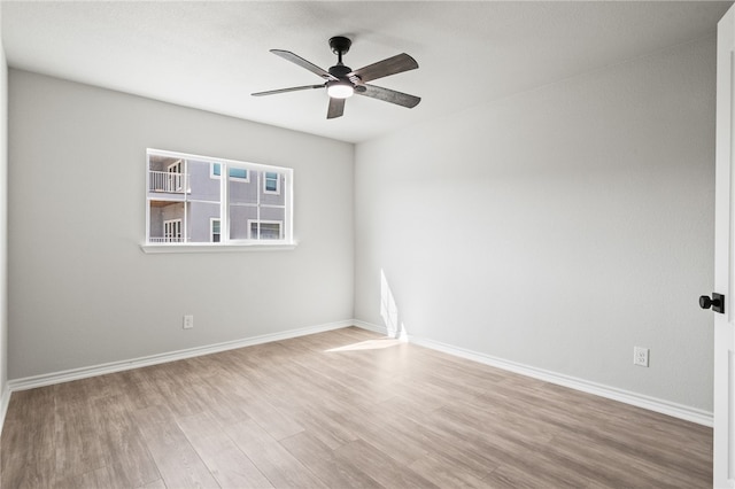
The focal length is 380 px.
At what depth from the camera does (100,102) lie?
3.23 meters

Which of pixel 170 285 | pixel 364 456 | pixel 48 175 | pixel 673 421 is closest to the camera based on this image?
pixel 364 456

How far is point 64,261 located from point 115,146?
3.41ft

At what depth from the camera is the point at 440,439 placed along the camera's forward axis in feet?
7.39

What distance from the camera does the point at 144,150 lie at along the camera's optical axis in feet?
11.4

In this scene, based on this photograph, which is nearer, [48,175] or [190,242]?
[48,175]

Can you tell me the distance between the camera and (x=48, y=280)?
3.03 metres

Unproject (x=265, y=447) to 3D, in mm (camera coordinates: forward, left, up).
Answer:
(2168, 573, -1144)

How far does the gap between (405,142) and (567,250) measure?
7.04 ft

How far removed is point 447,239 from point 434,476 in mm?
2442

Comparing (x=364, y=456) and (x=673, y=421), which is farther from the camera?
(x=673, y=421)

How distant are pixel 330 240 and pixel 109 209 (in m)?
2.37

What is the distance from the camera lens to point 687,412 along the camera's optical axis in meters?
2.49

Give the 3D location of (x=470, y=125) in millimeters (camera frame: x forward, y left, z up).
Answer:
(3729, -997, 1153)

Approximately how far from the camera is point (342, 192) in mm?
5004

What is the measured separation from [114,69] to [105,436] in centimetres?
254

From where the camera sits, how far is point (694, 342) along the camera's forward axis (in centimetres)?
248

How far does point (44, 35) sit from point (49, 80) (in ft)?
2.52

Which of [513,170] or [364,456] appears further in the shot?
[513,170]

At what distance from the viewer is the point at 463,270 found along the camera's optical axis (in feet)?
12.5

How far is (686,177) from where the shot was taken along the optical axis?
2.51 metres

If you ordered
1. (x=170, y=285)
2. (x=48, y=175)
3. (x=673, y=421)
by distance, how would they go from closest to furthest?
(x=673, y=421), (x=48, y=175), (x=170, y=285)

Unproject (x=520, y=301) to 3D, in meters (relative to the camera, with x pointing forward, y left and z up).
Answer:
(3.36, -1.34, -0.50)
